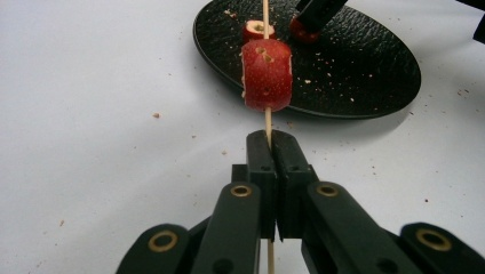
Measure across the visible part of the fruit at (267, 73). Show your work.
Actual size: about 2.4 cm
Endpoints: (266, 39), (268, 106)
Size in pixels = sqrt((268 - 266)^2 + (106 - 39)^2) = 67 px
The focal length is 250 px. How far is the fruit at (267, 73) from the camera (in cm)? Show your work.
Distance = focal length * actual size / size in pixels = 250 * 2.4 / 67 = 9.0 cm
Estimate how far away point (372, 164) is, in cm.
17.3
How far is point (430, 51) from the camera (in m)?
0.296
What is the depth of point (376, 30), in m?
0.266
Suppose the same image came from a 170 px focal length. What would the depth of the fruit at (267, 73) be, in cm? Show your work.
Distance = focal length * actual size / size in pixels = 170 * 2.4 / 67 = 6.1 cm
